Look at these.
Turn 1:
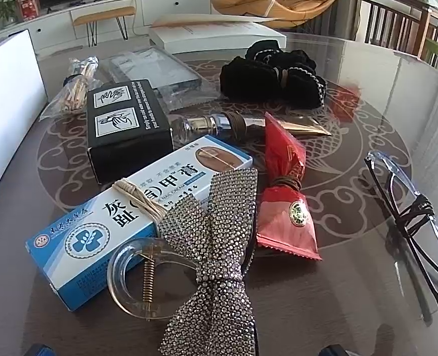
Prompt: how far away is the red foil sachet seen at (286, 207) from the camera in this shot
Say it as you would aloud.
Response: One hundred sixty millimetres

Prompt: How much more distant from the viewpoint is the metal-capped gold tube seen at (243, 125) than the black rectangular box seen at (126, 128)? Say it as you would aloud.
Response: Thirty-three millimetres

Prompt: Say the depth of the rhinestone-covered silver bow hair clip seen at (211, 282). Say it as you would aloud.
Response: Ninety-eight millimetres

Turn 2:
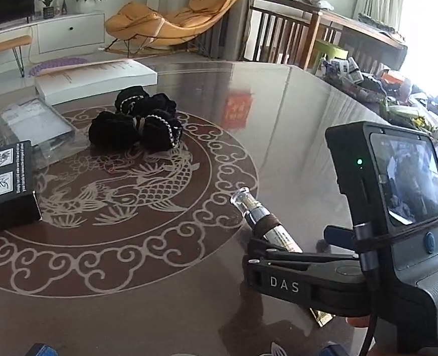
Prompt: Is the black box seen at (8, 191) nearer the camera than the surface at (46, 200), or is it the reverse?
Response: The black box seen at (8, 191)

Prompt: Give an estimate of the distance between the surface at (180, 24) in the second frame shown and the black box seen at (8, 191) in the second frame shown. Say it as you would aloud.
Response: Two thousand one hundred thirteen millimetres

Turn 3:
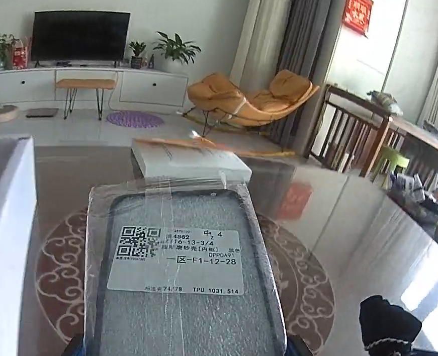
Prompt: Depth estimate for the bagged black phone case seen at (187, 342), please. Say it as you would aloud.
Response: Ninety-seven millimetres

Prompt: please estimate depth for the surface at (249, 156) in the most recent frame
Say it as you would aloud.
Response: Seven hundred thirty-three millimetres

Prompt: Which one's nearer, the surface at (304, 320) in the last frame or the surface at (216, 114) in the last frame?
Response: The surface at (304, 320) in the last frame

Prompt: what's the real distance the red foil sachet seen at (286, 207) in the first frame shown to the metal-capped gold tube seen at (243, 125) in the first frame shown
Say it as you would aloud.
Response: Ninety-four millimetres

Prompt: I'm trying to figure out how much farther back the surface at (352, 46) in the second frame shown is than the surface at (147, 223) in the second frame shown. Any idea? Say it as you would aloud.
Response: Two thousand seven hundred seventeen millimetres

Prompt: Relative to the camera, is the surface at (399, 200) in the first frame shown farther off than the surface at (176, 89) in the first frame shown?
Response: No

